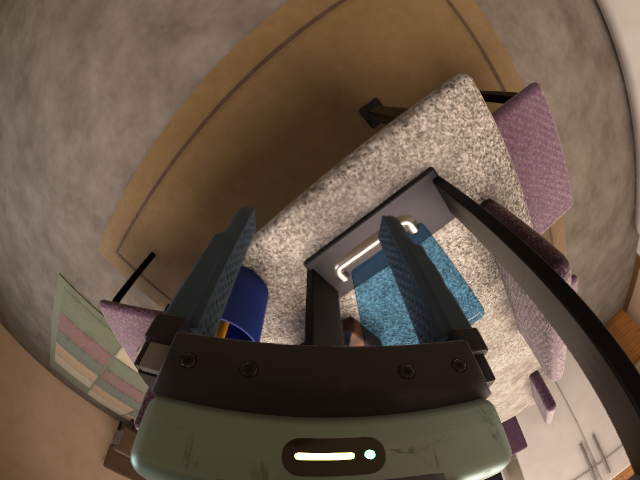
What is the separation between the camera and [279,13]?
756 mm

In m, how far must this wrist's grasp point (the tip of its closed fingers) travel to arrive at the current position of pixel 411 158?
0.259

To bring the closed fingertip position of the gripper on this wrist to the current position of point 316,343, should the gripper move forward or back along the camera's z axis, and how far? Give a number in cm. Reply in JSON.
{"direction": "forward", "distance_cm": 13.7}

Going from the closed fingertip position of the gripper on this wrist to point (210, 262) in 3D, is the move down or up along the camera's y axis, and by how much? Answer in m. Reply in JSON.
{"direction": "down", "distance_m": 0.021}

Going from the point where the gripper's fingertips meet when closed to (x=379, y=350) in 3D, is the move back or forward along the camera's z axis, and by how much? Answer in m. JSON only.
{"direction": "back", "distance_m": 0.107}

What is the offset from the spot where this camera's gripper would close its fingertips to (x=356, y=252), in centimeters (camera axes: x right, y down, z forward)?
(4.2, 2.5, 12.2)

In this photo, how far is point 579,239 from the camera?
4.353 ft

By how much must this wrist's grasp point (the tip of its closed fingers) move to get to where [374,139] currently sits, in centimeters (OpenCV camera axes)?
(7.9, -13.3, 18.6)

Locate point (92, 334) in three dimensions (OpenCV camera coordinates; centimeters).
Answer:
(-215.5, 89.5, 171.8)

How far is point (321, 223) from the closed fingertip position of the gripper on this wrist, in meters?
0.243

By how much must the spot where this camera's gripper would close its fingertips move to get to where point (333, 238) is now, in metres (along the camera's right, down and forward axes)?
(0.023, 0.009, 0.256)

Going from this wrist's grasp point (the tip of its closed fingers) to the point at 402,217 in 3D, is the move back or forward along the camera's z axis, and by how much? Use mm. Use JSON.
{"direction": "forward", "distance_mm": 104}

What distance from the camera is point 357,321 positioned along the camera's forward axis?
510 mm

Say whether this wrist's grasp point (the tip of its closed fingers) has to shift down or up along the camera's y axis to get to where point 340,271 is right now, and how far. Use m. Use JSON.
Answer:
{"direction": "down", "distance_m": 0.047}

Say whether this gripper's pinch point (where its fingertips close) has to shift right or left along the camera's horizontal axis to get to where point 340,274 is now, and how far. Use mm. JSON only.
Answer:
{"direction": "right", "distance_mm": 25}

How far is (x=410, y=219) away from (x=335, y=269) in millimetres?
102

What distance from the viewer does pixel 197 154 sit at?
1.038 metres

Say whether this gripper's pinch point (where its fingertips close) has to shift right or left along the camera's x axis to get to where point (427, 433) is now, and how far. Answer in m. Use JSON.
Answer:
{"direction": "right", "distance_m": 0.023}
